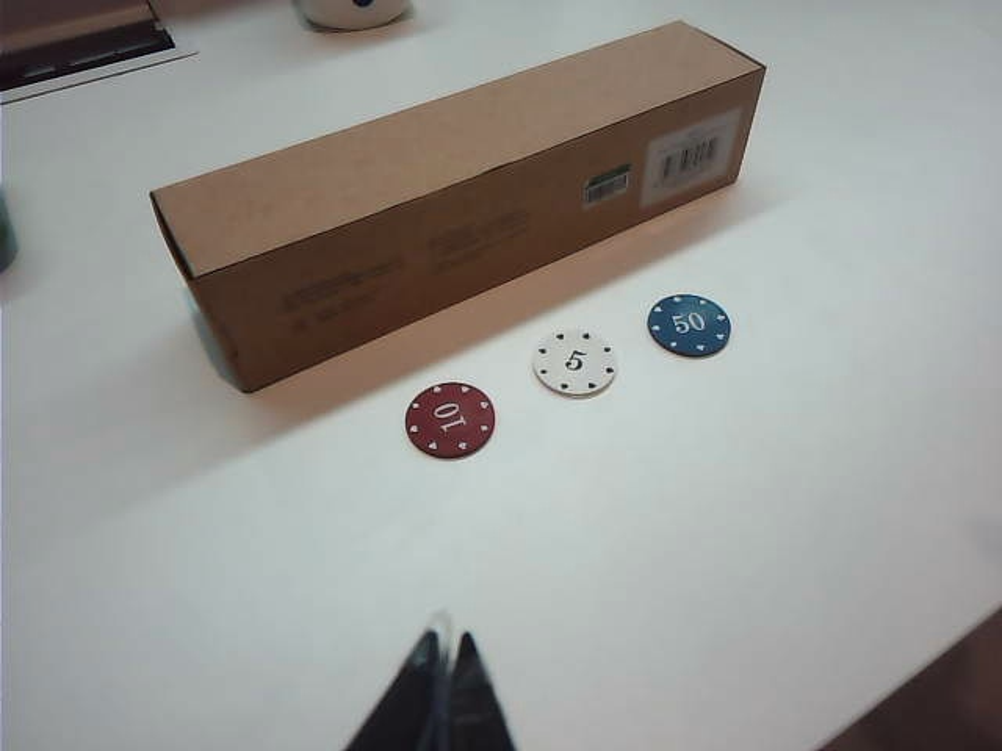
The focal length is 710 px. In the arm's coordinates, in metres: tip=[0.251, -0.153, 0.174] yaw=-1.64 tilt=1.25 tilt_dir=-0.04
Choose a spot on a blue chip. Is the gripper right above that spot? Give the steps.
Blue chip: at (689, 327)
Spot straight below the gripper: below the picture
Error right in the picture ≈ 0.080 m
Error up in the picture ≈ 0.209 m
Picture right, in the arm's axes = (cos(yaw), sin(yaw)) = (cos(-1.64), sin(-1.64)) = (-0.069, -0.998)
Picture up, in the arm's axes = (-sin(yaw), cos(yaw)) = (0.998, -0.069)
Move = error right × picture right + error up × picture up = 0.080 × (-0.069, -0.998) + 0.209 × (0.998, -0.069) = (0.203, -0.094) m
New position = tip + move = (0.251, -0.153) + (0.203, -0.094) = (0.454, -0.247) m
Length of the move = √(0.203² + (-0.094)²) = 0.224 m
Lined up (within 0.02 m)? 0.224 ≥ 0.02, so no
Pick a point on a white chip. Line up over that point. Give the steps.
White chip: at (573, 363)
Spot straight below the gripper: below the picture
Error right in the picture ≈ 0.025 m
Error up in the picture ≈ 0.185 m
Picture right, in the arm's axes = (cos(yaw), sin(yaw)) = (cos(-1.64), sin(-1.64)) = (-0.069, -0.998)
Picture up, in the arm's axes = (-sin(yaw), cos(yaw)) = (0.998, -0.069)
Move = error right × picture right + error up × picture up = 0.025 × (-0.069, -0.998) + 0.185 × (0.998, -0.069) = (0.183, -0.038) m
New position = tip + move = (0.251, -0.153) + (0.183, -0.038) = (0.434, -0.191) m
Length of the move = √(0.183² + (-0.038)²) = 0.187 m
Lined up to begin with (within 0.02 m)? 0.187 ≥ 0.02, so no
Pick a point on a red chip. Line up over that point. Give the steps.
Red chip: at (448, 420)
Spot straight below the gripper: below the picture
Error right in the picture ≈ -0.029 m
Error up in the picture ≈ 0.154 m
Picture right, in the arm's axes = (cos(yaw), sin(yaw)) = (cos(-1.64), sin(-1.64)) = (-0.069, -0.998)
Picture up, in the arm's axes = (-sin(yaw), cos(yaw)) = (0.998, -0.069)
Move = error right × picture right + error up × picture up = -0.029 × (-0.069, -0.998) + 0.154 × (0.998, -0.069) = (0.156, 0.018) m
New position = tip + move = (0.251, -0.153) + (0.156, 0.018) = (0.407, -0.135) m
Length of the move = √(0.156² + 0.018²) = 0.157 m
Lined up to begin with (within 0.02 m)? 0.157 ≥ 0.02, so no
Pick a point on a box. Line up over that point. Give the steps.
Box: at (472, 190)
Spot straight below the gripper: below the picture
Error right in the picture ≈ -0.017 m
Error up in the picture ≈ 0.229 m
Picture right, in the arm's axes = (cos(yaw), sin(yaw)) = (cos(-1.64), sin(-1.64)) = (-0.069, -0.998)
Picture up, in the arm's axes = (-sin(yaw), cos(yaw)) = (0.998, -0.069)
Move = error right × picture right + error up × picture up = -0.017 × (-0.069, -0.998) + 0.229 × (0.998, -0.069) = (0.230, 0.001) m
New position = tip + move = (0.251, -0.153) + (0.230, 0.001) = (0.481, -0.152) m
Length of the move = √(0.230² + 0.001²) = 0.230 m
Lined up to begin with (within 0.02 m)? 0.230 ≥ 0.02, so no
